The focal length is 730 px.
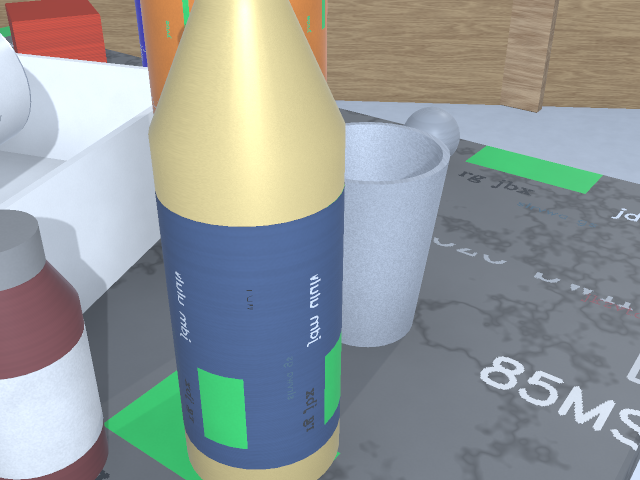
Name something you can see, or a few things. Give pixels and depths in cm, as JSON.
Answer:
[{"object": "cup", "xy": [387, 227], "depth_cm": 29.8}]

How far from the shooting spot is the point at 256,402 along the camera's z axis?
0.240 m

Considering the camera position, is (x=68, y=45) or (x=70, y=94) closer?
(x=70, y=94)

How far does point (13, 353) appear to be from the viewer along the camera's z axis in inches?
8.93

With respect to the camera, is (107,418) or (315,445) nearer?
(315,445)

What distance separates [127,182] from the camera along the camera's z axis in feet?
1.250

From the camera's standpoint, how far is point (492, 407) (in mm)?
304

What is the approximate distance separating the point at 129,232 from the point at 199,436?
0.532 feet

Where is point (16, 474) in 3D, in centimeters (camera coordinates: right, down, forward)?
(-10.4, 8.0, 25.1)

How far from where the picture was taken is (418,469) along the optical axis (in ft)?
0.904

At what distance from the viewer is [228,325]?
22.5 centimetres

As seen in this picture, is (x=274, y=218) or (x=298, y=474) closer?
(x=274, y=218)

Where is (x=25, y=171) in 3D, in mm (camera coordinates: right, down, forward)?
(-200, -46, 497)

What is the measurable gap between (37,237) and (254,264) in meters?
0.072

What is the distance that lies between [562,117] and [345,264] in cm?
262.6

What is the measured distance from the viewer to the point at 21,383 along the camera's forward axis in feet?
0.764

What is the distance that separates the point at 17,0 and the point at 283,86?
2965mm

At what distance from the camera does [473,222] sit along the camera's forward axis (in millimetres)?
442
